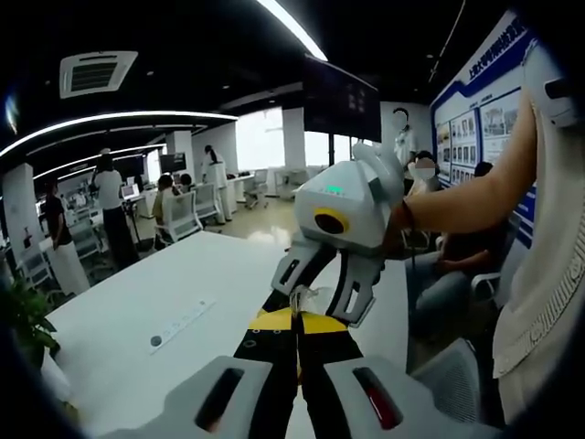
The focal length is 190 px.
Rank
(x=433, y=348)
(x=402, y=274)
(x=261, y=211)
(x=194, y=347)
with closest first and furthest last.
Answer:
(x=194, y=347)
(x=402, y=274)
(x=433, y=348)
(x=261, y=211)

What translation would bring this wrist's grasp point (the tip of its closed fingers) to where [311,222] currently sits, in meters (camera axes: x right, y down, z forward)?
(0.014, -0.048, 0.030)

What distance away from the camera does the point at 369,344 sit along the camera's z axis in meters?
0.372

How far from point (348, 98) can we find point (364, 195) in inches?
34.99

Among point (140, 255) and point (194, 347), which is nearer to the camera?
point (194, 347)

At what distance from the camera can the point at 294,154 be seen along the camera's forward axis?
496.8cm

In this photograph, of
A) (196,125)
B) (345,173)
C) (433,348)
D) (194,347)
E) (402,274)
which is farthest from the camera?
(196,125)

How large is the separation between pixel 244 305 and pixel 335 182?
20.95 inches

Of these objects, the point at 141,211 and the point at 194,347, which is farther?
the point at 141,211

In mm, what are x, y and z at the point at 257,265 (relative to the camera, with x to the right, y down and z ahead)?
(-160, 189, 768)

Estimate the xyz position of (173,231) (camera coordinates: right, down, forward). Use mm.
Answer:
(-1485, 148, 1995)

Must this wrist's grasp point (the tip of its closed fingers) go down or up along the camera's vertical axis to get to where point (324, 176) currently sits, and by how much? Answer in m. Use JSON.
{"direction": "up", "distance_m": 0.083}

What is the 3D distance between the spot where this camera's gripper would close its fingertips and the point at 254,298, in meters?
0.507

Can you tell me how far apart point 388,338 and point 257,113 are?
5.870 metres

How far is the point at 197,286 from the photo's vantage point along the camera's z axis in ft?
2.030

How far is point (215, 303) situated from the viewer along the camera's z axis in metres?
0.541

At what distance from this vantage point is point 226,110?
4631mm

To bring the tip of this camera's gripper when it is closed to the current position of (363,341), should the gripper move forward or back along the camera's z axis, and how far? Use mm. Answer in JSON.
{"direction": "forward", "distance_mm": 260}

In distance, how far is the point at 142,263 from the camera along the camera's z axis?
75.3 cm

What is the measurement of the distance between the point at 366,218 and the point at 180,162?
393.0cm

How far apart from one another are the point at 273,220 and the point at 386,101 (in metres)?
3.808

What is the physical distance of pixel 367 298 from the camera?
148 mm

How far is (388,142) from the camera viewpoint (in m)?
3.929

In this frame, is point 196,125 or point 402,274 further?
point 196,125

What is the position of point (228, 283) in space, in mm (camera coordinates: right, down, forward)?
(-250, 232, 652)

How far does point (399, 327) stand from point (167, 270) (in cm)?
91.3

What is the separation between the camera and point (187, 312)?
487mm
